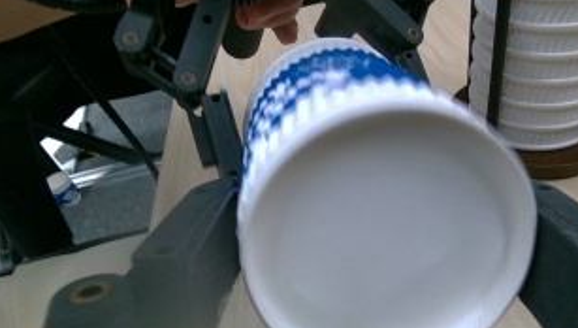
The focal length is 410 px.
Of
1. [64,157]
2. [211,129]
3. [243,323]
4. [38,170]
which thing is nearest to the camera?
[211,129]

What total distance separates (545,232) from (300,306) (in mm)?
50

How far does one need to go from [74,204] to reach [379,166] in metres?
1.499

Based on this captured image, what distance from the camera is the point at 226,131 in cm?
14.1

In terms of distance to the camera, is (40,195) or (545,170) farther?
(40,195)

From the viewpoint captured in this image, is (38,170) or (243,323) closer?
(243,323)

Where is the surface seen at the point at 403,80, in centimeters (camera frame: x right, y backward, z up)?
(2.5, -8.9, 1.9)

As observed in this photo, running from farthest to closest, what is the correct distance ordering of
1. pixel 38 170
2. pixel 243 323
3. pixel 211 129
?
pixel 38 170 → pixel 243 323 → pixel 211 129

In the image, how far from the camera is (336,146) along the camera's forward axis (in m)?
0.068

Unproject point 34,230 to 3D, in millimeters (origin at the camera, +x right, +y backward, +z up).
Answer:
(-294, -506, -78)

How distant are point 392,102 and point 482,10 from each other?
7.20 inches

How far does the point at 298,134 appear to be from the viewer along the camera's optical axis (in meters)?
0.067

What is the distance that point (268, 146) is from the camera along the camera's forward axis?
72 millimetres

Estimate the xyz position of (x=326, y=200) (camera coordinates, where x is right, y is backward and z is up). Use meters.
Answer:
(0.007, -0.071, -0.006)

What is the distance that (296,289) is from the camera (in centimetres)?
7.5

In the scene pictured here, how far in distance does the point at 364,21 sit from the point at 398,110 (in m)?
0.114

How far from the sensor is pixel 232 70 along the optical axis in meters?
0.418

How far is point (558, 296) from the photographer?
71mm

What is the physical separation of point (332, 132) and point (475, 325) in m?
0.047

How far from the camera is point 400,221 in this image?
72 mm

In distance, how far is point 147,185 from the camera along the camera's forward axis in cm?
137.6

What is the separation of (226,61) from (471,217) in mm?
392

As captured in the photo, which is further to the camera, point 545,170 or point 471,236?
point 545,170
